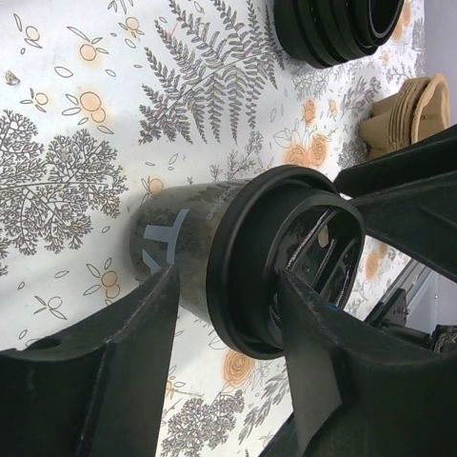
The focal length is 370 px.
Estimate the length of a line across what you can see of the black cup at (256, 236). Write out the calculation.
True size ≈ 8.0 cm
Opposite edges: (198, 316), (307, 168)
Size in the image = √((307 - 198)² + (316 - 168)²) = 184 px
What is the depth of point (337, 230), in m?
0.174
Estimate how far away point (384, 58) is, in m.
0.448
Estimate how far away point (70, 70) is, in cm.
18.4
